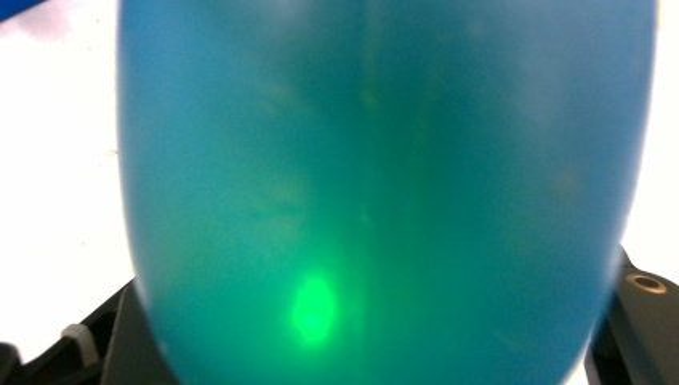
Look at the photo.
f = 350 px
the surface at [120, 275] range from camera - 18.6 centimeters
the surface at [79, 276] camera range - 18.7 centimeters
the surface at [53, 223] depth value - 20.2 centimeters
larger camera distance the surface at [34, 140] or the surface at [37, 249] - the surface at [34, 140]
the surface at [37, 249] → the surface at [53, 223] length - 1.6 centimeters
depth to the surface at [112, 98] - 24.7 centimeters
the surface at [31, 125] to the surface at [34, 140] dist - 1.4 centimeters
